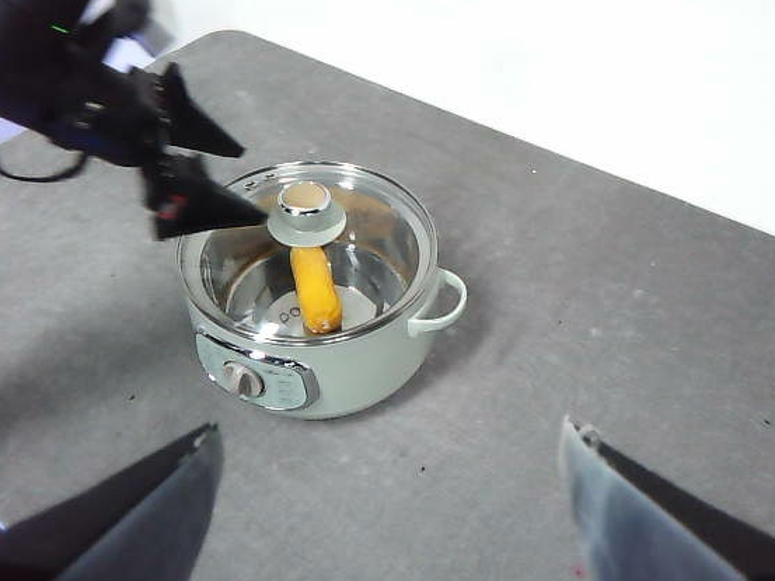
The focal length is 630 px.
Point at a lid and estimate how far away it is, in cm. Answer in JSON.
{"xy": [370, 225], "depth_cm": 65.4}
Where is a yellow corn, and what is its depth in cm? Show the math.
Position in the image: (317, 298)
Endpoints: (298, 292), (334, 285)
Apparent span = sqrt((334 - 298)^2 + (292 - 285)^2) = 37 px
Physical span ≈ 3.5 cm
Depth = focal length * physical span / apparent span = 630 * 3.5 / 37 = 59.6 cm
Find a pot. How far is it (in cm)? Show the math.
Position in the image: (258, 354)
Endpoints: (197, 348), (434, 225)
Apparent span = sqrt((434 - 197)^2 + (348 - 225)^2) = 267 px
Physical span ≈ 24.2 cm
Depth = focal length * physical span / apparent span = 630 * 24.2 / 267 = 57.1 cm
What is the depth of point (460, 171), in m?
0.866
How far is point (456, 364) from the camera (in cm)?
66.6
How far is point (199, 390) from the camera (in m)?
0.637
